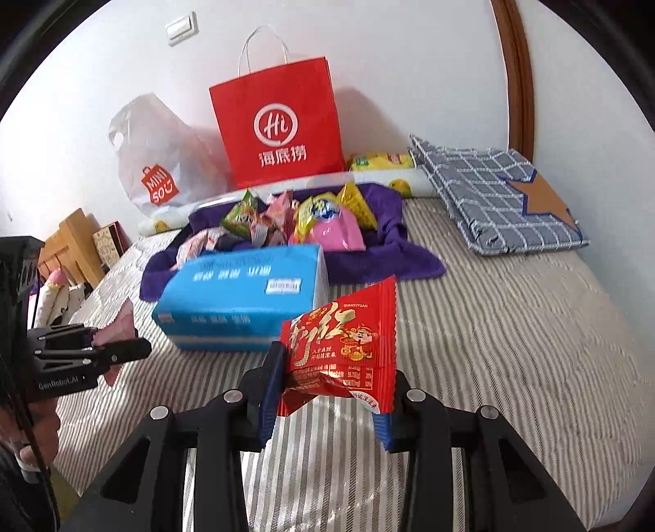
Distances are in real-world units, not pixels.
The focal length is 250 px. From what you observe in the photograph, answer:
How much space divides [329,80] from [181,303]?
1.317 feet

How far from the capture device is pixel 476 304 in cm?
21.4

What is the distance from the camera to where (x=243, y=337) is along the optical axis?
0.641 ft

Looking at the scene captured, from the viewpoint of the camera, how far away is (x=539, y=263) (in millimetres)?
240

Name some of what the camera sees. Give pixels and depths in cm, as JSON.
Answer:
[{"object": "red snack packet", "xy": [344, 348], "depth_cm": 8.4}, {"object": "pink packet", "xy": [119, 327], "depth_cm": 14.9}]

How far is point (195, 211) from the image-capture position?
0.417 meters

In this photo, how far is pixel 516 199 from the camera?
309mm

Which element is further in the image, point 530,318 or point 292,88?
point 292,88

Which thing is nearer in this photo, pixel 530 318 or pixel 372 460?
pixel 372 460

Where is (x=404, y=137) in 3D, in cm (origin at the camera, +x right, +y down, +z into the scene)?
(19.0, -34.2, 49.2)

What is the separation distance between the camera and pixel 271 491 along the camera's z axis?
0.397 ft

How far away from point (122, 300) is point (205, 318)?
0.879 ft

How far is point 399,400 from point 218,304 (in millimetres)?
154

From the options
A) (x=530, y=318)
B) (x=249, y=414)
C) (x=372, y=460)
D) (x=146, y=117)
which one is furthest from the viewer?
(x=146, y=117)

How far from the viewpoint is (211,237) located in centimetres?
33.9

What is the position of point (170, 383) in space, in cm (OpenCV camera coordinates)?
(-14.3, 9.3, 19.3)

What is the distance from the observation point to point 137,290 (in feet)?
1.070

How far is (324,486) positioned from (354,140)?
0.608 m
